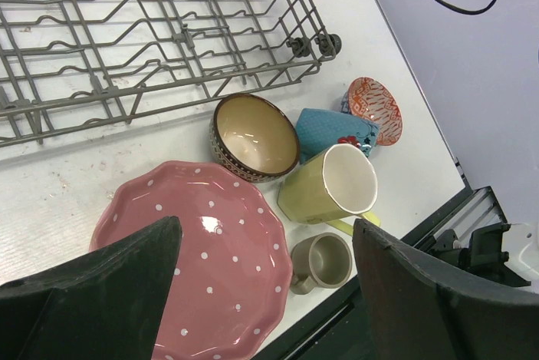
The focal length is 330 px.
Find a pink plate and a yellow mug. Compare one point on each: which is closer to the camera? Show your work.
Pink plate: pixel (223, 310), depth ≈ 32.0 cm
Yellow mug: pixel (313, 204), depth ≈ 37.6 cm
Comparison: 32.0 < 37.6
Answer: pink plate
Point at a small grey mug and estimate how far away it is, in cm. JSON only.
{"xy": [320, 255], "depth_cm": 44.1}
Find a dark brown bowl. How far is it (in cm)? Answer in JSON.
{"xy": [253, 135], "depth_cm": 43.1}
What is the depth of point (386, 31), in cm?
70.4
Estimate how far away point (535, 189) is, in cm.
67.8
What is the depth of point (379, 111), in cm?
55.3
